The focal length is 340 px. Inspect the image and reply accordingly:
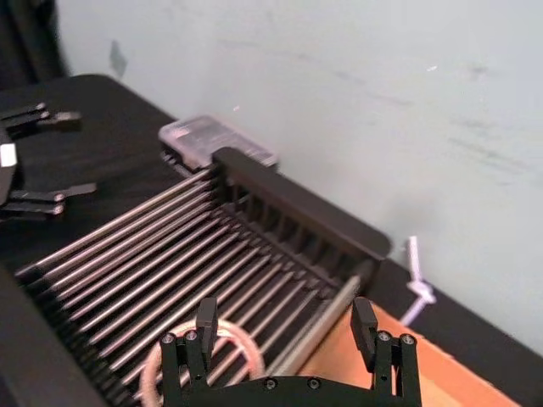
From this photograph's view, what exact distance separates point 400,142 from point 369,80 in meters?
0.07

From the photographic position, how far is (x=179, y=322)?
12.11 inches

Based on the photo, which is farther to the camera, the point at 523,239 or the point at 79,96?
the point at 79,96

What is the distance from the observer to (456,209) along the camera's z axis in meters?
0.32

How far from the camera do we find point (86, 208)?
0.41 meters

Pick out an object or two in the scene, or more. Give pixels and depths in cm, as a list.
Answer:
- white tape (245,342): 28.1 cm

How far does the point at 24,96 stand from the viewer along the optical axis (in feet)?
2.02

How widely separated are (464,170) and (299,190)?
0.499 ft

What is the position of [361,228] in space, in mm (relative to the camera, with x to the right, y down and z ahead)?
(80, 18, 304)

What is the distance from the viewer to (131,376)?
262mm

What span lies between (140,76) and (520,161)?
0.62 metres

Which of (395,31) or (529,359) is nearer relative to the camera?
(395,31)

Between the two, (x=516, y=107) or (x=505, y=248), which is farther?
(x=505, y=248)

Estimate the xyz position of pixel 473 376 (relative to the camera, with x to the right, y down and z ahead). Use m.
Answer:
(0.159, 0.133, 0.262)

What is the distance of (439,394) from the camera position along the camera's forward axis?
28.5cm

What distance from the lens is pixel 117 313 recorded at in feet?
1.02

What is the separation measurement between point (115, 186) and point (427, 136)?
0.38m

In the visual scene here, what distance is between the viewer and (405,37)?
0.28m
